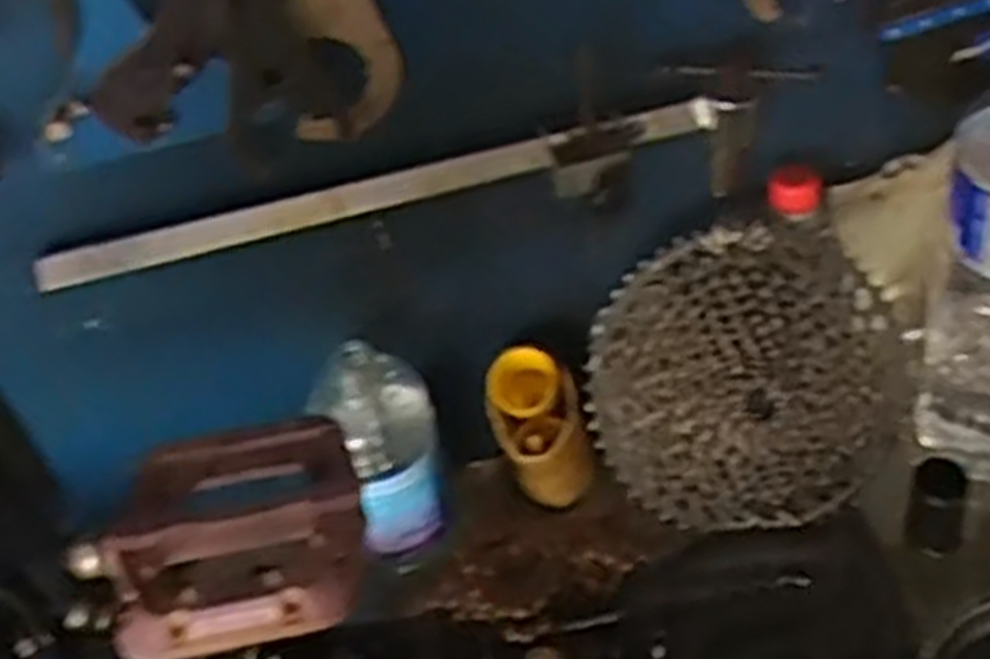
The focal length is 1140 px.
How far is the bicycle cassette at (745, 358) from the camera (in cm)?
70.1
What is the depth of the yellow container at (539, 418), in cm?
74.2
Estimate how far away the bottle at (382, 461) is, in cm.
70.1
